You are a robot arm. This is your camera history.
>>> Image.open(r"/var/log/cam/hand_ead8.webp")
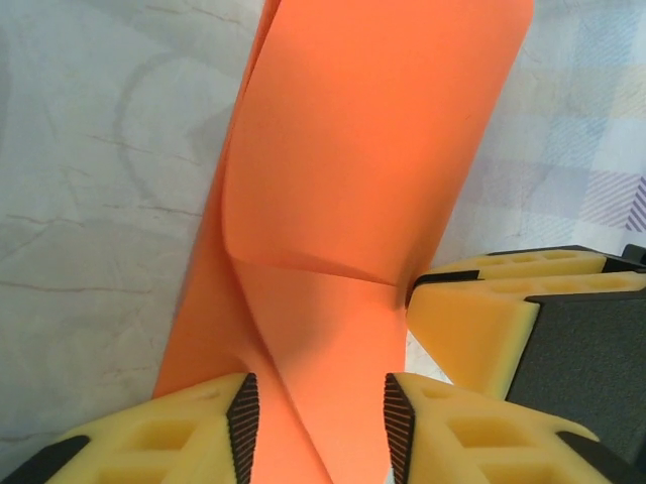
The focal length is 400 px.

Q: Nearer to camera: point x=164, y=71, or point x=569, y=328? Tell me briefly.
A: It's point x=164, y=71.
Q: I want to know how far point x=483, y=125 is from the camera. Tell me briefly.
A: Roughly 6.0 in from the viewpoint.
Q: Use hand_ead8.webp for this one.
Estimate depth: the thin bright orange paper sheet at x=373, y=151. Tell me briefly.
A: Depth: 4.2 in.
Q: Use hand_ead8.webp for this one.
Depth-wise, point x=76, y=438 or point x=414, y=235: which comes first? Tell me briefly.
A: Point x=76, y=438, it seems.
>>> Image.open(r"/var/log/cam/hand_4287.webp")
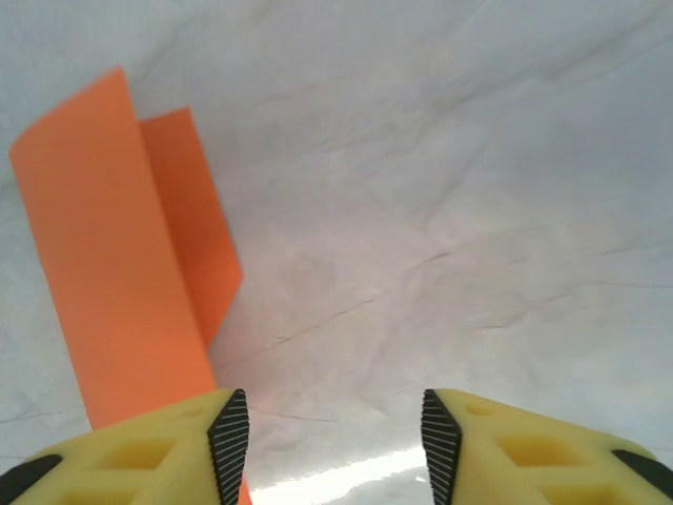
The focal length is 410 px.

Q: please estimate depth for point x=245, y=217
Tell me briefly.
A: Estimated at 8.7 in.
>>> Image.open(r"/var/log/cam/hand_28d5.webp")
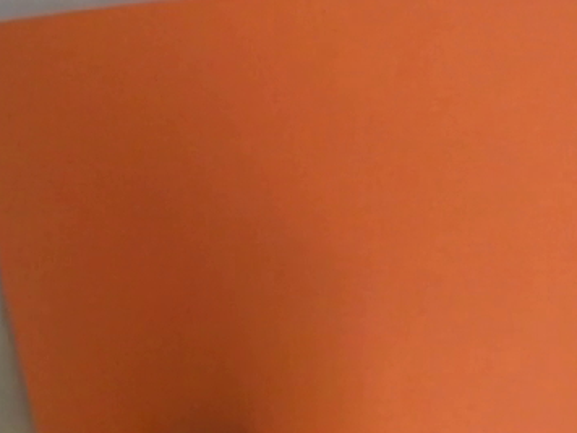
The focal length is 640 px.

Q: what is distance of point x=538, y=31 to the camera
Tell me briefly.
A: Estimated at 4.7 in.
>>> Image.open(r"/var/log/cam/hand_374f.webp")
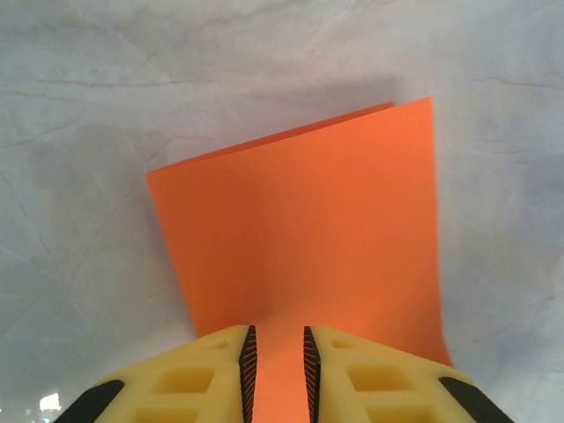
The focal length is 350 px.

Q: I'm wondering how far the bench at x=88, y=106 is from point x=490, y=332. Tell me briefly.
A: About 7.6 in apart.
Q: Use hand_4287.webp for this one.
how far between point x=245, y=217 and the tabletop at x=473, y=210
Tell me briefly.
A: About 4.9 in apart.
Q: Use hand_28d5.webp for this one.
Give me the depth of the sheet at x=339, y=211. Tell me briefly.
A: 3.9 in.
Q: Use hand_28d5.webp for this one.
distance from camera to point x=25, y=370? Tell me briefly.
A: Around 3.3 in.
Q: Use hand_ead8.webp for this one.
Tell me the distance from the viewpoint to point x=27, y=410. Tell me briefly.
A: Approximately 2.4 in.
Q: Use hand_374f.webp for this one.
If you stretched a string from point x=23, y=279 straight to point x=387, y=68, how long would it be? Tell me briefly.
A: It comes to 5.1 in.
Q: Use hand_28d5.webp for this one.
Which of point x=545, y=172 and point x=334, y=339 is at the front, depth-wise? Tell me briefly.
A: Point x=334, y=339.
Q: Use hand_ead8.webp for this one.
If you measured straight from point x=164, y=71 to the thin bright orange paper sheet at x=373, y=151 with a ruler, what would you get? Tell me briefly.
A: It comes to 2.3 in.
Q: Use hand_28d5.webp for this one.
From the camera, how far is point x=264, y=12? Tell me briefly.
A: Looks like 3.6 in.
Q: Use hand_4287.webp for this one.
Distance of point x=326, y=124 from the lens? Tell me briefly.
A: Around 8.9 in.
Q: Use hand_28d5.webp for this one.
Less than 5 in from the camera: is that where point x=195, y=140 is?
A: Yes.
